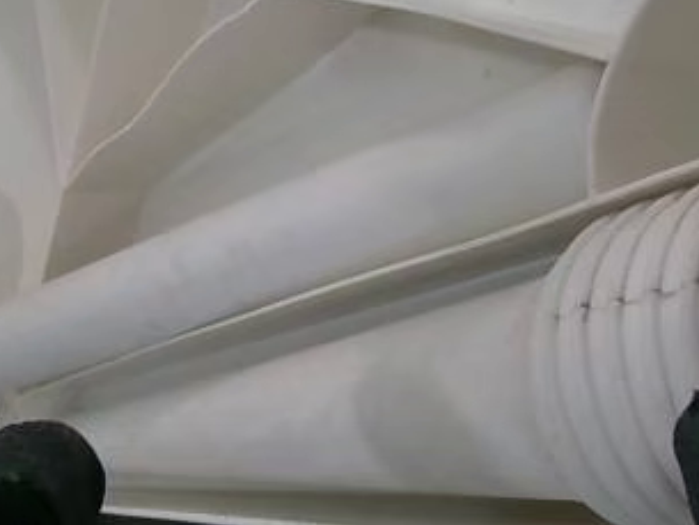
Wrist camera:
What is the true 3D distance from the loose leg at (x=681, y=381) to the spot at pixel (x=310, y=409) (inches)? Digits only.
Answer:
3.4
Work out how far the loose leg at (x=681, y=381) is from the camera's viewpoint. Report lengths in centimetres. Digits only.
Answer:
10.1
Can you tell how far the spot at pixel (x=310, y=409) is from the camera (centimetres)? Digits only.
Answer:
17.5
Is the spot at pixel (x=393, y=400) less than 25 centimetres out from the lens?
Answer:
Yes.
